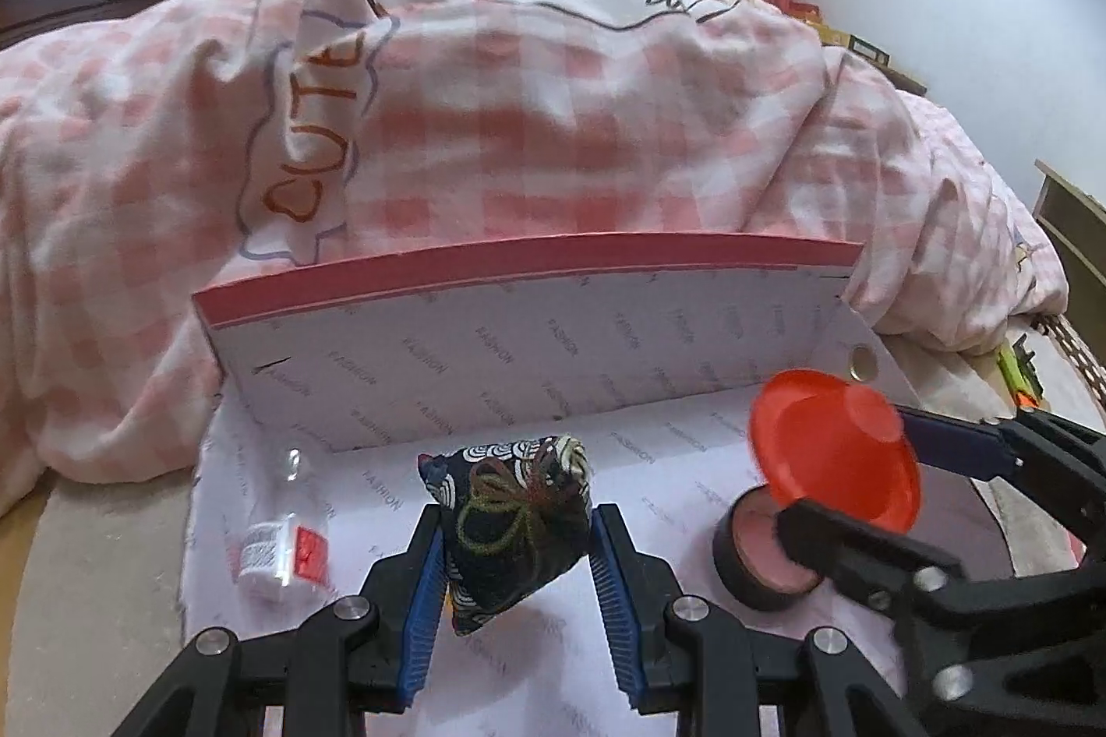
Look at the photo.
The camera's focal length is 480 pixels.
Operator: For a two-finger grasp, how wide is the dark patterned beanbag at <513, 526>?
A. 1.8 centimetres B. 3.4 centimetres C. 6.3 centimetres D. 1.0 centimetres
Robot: B
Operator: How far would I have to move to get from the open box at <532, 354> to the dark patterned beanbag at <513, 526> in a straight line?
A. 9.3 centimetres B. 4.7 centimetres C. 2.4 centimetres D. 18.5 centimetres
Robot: A
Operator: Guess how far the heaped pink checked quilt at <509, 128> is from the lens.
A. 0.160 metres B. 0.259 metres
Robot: A
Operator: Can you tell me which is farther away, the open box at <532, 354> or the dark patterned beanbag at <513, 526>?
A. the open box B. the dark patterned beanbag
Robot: A
